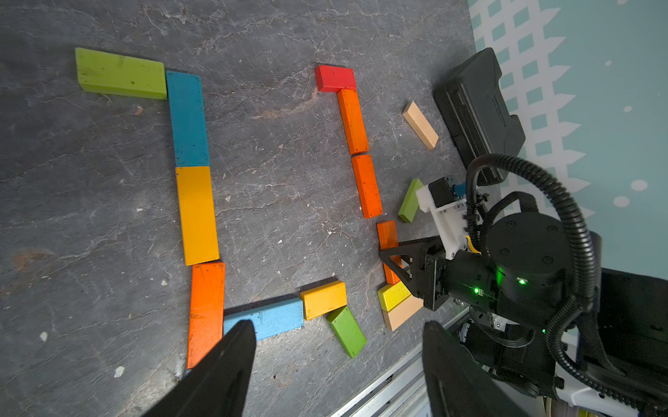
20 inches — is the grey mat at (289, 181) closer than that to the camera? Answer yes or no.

yes

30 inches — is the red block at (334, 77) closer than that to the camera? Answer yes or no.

yes

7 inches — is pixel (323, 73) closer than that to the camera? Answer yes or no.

no

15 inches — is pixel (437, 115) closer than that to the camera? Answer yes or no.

no

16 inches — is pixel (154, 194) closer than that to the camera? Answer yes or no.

yes

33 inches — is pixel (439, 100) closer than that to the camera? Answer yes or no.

yes

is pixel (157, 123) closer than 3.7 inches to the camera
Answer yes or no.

no

